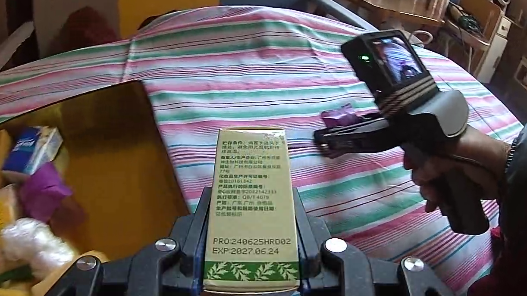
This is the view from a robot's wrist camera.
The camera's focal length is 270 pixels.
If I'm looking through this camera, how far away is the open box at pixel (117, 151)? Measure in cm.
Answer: about 26.9 centimetres
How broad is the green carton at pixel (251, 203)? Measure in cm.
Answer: about 3.0 centimetres
